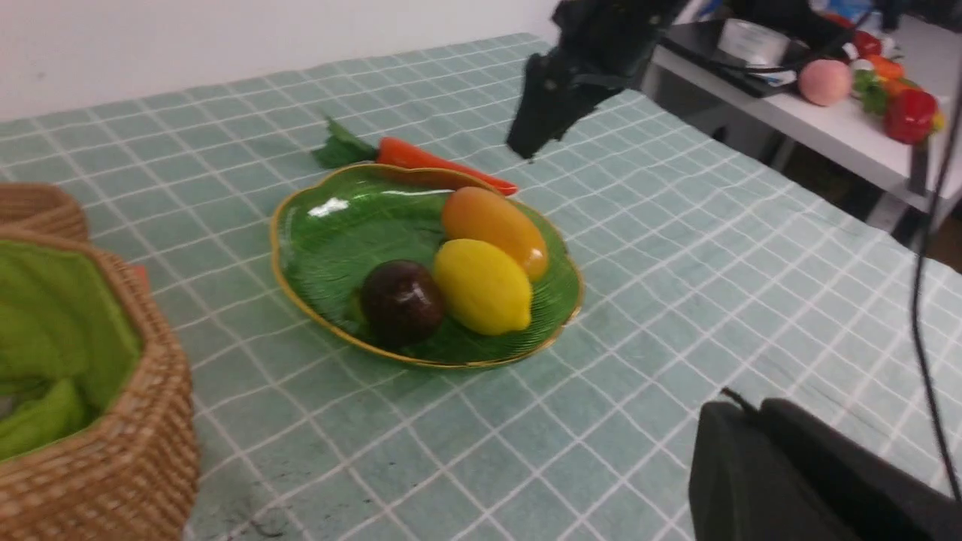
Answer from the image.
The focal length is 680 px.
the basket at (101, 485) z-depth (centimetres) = 27.5
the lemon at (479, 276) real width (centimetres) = 7.0
